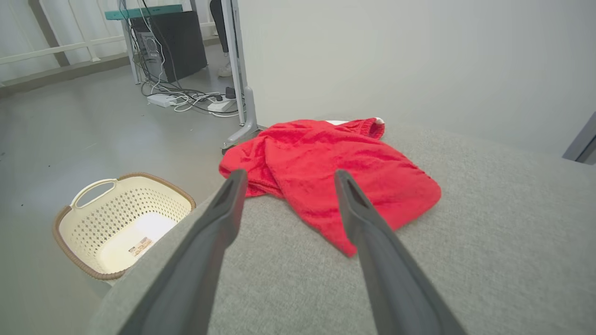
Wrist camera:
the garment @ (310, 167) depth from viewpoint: 0.26 m
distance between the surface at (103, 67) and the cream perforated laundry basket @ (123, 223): 2.43 m
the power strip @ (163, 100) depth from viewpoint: 1.57 m
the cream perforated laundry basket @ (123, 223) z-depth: 0.66 m
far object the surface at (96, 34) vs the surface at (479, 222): The surface at (96, 34)
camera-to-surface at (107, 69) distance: 2.27 m
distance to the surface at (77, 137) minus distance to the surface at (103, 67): -0.97 m
